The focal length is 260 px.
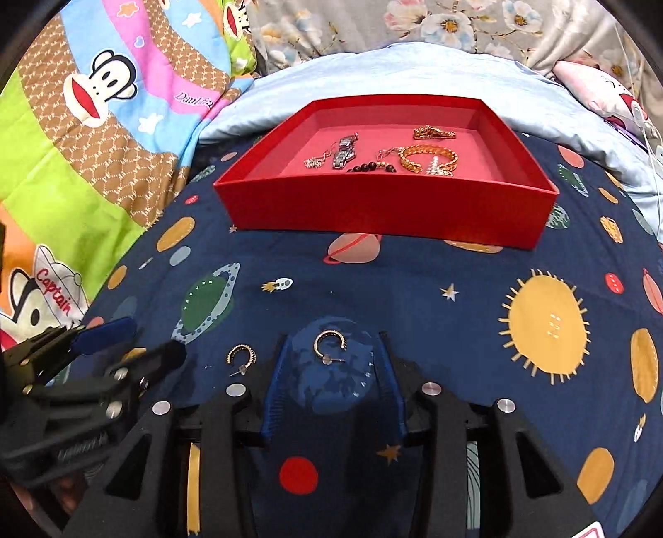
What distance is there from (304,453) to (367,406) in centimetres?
3.9

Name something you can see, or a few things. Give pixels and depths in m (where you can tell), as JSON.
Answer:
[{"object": "gold chain bracelet", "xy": [428, 160]}, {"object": "red tray", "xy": [386, 206], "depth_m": 0.153}, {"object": "silver watch", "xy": [346, 151], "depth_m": 0.252}, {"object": "bright cartoon-monkey blanket", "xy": [83, 137]}, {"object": "dark bead bracelet", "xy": [371, 168]}, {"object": "pale blue quilt", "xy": [413, 73], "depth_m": 0.431}]

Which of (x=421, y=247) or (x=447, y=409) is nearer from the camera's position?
(x=447, y=409)

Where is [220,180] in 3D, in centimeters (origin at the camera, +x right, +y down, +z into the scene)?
(-8.9, -7.8, 17.9)

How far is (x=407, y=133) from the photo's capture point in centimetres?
27.8

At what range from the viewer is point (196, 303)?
0.560ft

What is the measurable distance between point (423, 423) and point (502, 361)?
0.244 feet

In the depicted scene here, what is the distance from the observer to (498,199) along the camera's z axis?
0.12 meters

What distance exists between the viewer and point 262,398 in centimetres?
7.3

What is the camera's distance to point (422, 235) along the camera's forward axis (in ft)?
0.54

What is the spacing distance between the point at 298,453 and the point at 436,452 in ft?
0.26

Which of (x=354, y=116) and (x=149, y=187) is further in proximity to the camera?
(x=149, y=187)

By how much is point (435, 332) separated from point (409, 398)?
0.202 feet

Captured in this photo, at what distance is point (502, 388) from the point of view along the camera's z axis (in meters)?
0.10

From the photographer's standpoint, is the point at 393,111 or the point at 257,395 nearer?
the point at 257,395

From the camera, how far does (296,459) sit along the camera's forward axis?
0.10m

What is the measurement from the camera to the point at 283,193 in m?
0.17

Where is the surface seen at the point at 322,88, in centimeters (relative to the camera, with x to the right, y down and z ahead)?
(-2.1, -36.9, 39.8)
